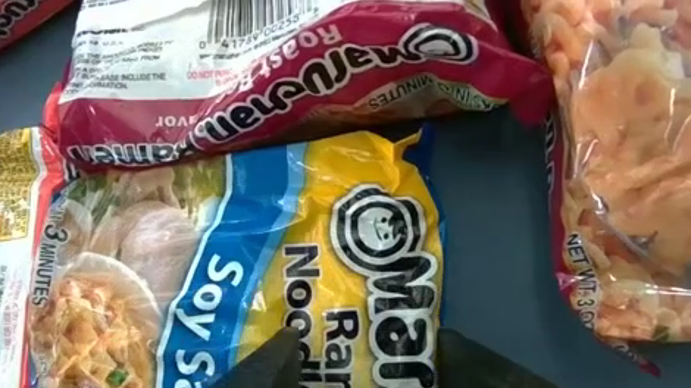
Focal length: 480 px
> I want to know the distance between the gripper fingertips and the packet at pixel (219, 249).
[A] 6.0 cm
[B] 4.2 cm
B
